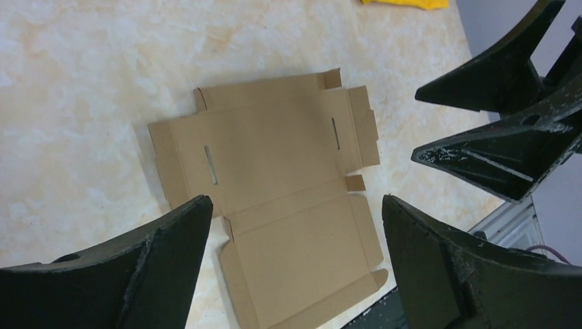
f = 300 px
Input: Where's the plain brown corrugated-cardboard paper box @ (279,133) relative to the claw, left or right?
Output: Left.
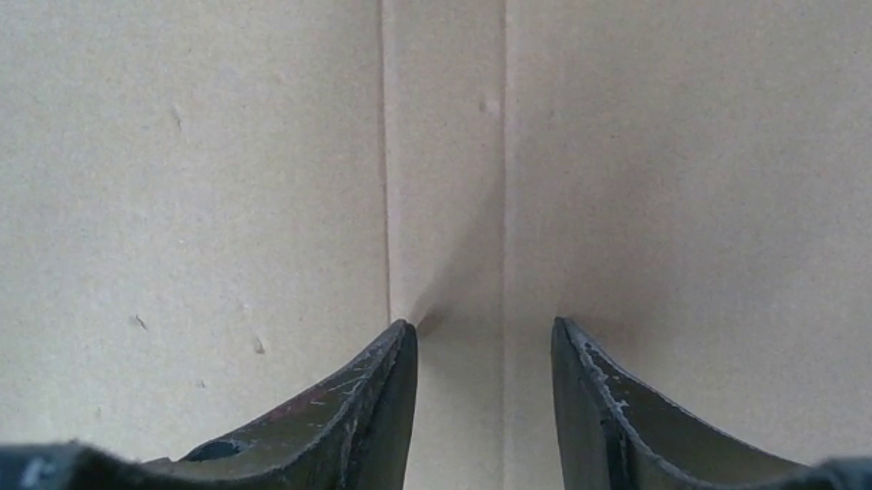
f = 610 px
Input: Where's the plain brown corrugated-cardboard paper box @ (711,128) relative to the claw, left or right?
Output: Right.
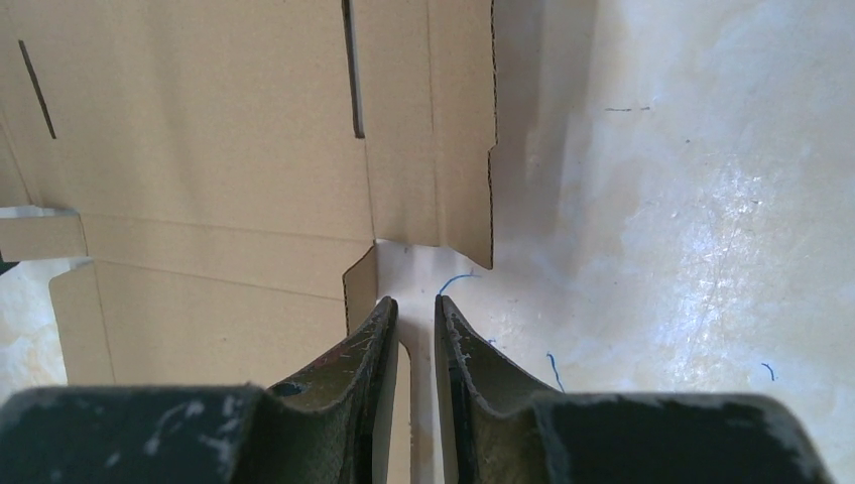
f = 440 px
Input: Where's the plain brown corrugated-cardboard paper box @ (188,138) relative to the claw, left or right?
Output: Left.
